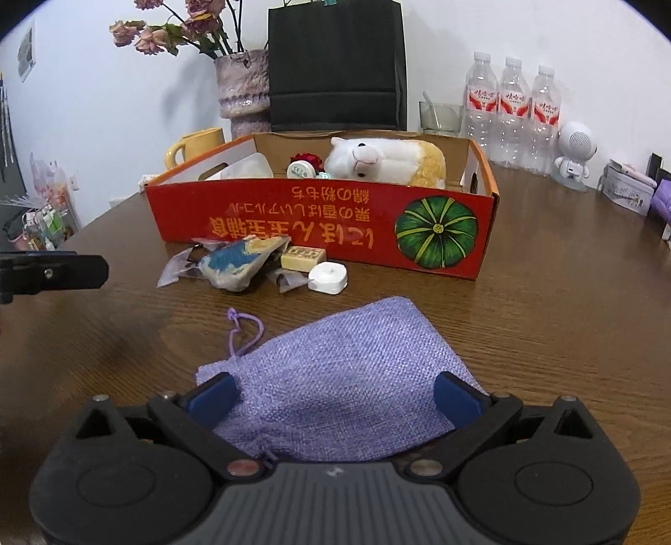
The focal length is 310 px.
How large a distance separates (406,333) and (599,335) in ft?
0.522

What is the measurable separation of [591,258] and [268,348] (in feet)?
1.096

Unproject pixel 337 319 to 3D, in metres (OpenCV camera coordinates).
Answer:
(0.000, 0.011, 0.192)

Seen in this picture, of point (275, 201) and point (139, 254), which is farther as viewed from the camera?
point (139, 254)

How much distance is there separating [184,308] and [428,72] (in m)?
0.608

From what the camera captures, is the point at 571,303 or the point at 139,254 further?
the point at 139,254

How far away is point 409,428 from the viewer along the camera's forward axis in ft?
0.456

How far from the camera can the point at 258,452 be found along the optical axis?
134 mm

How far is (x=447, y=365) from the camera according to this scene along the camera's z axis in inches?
6.36

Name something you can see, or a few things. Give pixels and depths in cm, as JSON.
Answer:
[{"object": "small tan block", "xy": [302, 256], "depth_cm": 24.4}, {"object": "red cardboard box", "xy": [318, 218], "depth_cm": 23.4}, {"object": "plush toy", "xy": [386, 161], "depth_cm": 25.3}, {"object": "white roll", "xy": [328, 277], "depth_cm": 22.5}, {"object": "purple cloth bag", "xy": [335, 373], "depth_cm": 15.9}, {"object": "blue-and-cream pouch", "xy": [237, 262], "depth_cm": 22.1}]

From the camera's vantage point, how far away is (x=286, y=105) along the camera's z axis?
20.31 inches

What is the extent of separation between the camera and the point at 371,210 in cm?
21.6

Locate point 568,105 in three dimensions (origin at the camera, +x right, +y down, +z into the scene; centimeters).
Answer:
(45.8, -38.9, 39.6)

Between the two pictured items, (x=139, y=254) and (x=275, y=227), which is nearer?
(x=275, y=227)

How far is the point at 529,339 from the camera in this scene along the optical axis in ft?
0.590

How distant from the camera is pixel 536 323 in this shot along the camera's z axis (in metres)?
0.190

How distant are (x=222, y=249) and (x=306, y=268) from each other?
69 mm

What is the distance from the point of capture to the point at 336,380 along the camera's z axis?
0.156 meters
